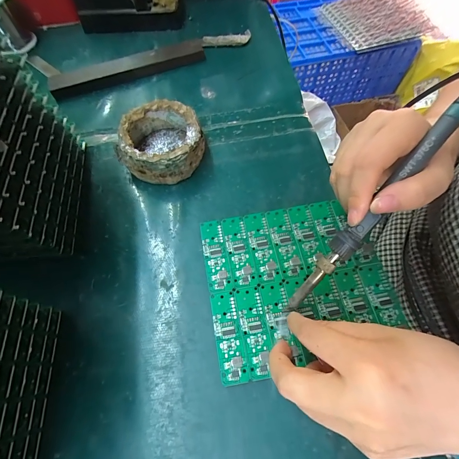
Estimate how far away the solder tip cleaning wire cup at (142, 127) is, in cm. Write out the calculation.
Endpoints: (116, 145), (205, 145)
Real span: about 9.6 cm
Span in pixels = 205 - 116 = 89 px
Focal length: about 260 px
Depth = focal length * real span / span in pixels = 260 * 9.6 / 89 = 28.0 cm
